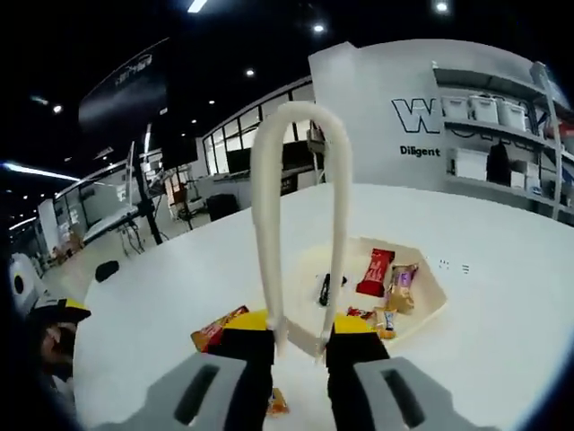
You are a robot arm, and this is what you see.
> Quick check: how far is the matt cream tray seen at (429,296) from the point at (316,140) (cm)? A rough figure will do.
Roughly 242 cm
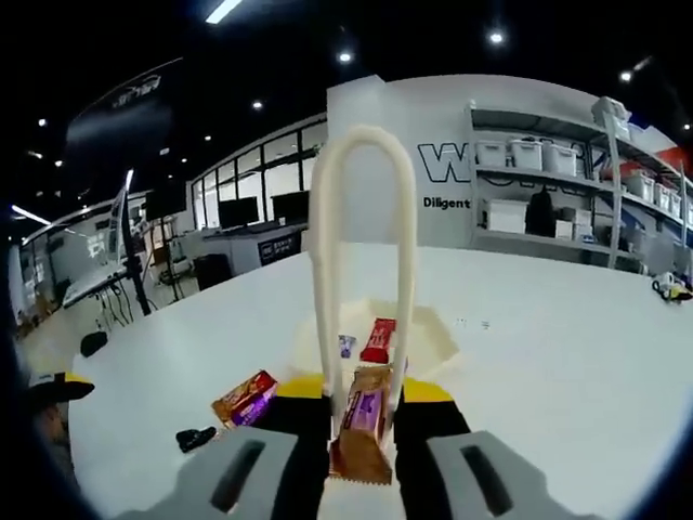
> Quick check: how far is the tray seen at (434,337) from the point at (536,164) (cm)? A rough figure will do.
Roughly 189 cm
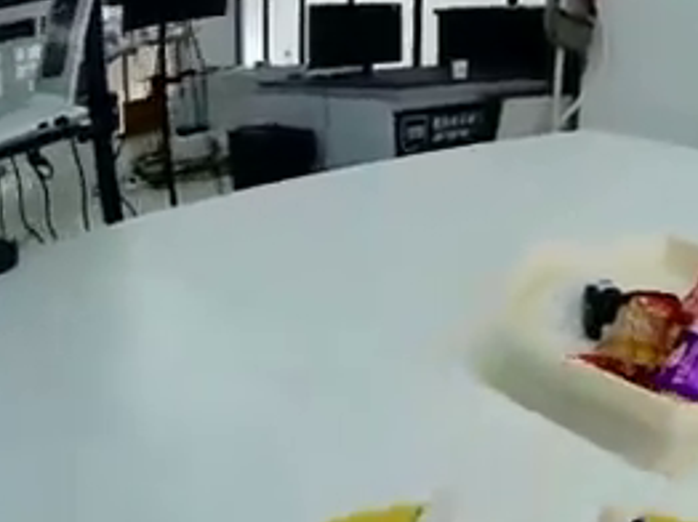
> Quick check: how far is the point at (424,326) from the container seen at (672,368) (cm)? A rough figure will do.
Roughly 16 cm
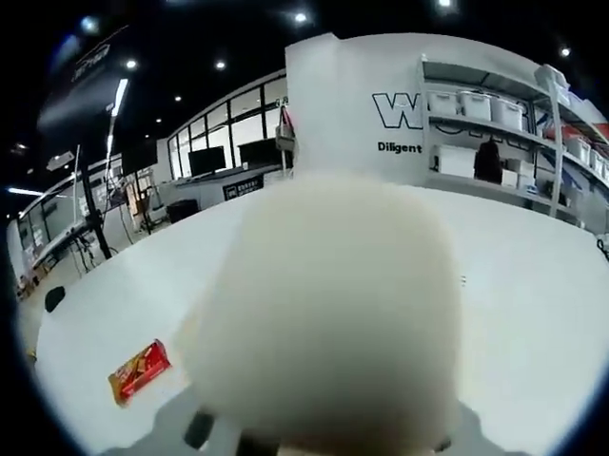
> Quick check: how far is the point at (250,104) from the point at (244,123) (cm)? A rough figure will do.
Roughly 39 cm
